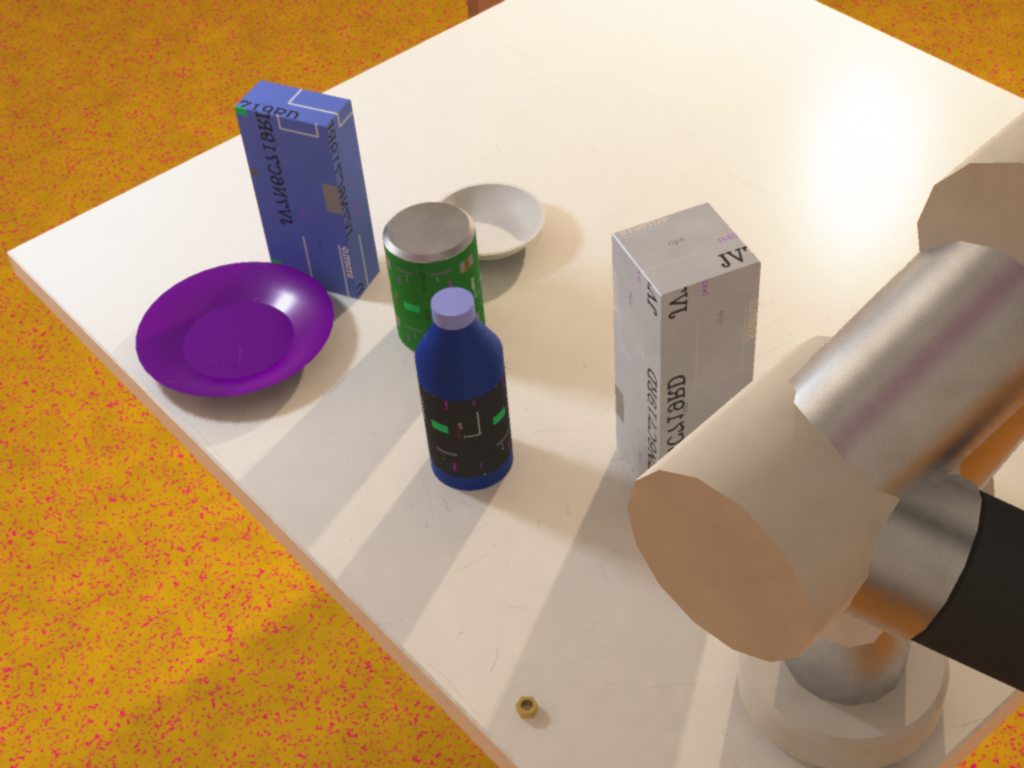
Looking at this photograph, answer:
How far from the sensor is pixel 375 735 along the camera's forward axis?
191.1cm

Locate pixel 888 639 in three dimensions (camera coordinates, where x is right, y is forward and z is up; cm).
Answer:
(22.4, 87.8, -15.2)

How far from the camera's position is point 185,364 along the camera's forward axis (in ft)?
4.030

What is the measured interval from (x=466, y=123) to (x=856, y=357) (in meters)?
0.890

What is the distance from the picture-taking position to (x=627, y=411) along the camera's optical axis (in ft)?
3.551

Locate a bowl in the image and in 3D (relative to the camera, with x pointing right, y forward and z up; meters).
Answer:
(500,216), at (-0.010, 1.342, 0.152)

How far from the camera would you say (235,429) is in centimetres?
117.9

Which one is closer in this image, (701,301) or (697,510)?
(697,510)

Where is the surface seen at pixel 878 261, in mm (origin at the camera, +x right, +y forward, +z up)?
(315, 1271, 105)

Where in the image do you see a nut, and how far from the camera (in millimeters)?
(527, 713), 968 millimeters

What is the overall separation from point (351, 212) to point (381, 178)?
182 mm

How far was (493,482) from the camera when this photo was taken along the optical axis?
111.7 centimetres

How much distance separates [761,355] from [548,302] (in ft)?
0.617

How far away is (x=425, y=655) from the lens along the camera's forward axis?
101.3 centimetres

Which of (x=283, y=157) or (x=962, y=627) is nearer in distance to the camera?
(x=962, y=627)

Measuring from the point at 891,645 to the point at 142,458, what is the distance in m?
1.614

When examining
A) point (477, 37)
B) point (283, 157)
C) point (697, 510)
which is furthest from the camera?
point (477, 37)

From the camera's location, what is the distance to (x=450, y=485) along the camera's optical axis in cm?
111.8

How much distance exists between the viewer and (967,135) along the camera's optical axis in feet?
4.557
